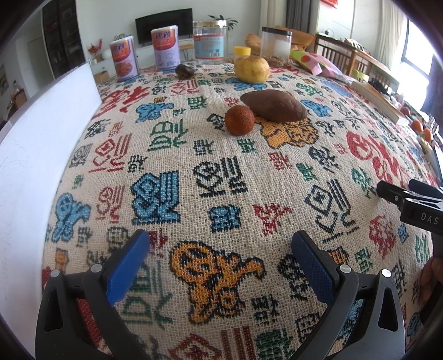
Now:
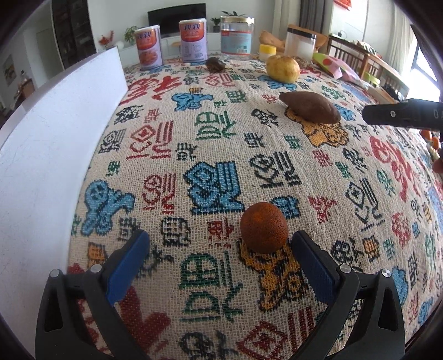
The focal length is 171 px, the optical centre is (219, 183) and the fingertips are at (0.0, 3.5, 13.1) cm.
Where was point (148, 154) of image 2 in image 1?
[106, 167]
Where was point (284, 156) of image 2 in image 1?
[233, 161]
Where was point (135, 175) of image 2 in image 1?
[93, 188]
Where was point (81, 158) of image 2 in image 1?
[53, 173]
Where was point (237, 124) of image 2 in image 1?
[190, 132]
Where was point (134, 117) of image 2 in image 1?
[101, 131]
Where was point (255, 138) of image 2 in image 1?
[205, 144]
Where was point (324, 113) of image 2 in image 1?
[286, 111]
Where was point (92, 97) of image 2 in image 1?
[63, 115]
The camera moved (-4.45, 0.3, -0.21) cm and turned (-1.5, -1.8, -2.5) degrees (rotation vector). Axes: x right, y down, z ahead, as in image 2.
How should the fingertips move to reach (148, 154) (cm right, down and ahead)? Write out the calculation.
In image 1: (106, 167)
Lens distortion: too large to triangulate
Depth by eye ≈ 15.9 cm
Right of the camera ≈ -7.1 cm
Down from the camera ≈ -2.9 cm
Offset = (right, down, depth) - fingertips = (-7.1, -2.9, 15.9) - (0.0, 3.5, 13.1) = (-7.1, -6.4, 2.8) cm
If I closed now, would that point be between the fingertips? no
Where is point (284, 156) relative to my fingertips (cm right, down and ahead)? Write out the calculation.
In image 1: (233, 161)
Lens distortion: too large to triangulate
Depth by eye ≈ 15.5 cm
Right of the camera ≈ 6.3 cm
Down from the camera ≈ -2.6 cm
Offset = (right, down, depth) - fingertips = (6.3, -2.6, 15.5) - (0.0, 3.5, 13.1) = (6.3, -6.1, 2.4) cm
If I closed now, would that point be between the fingertips? no
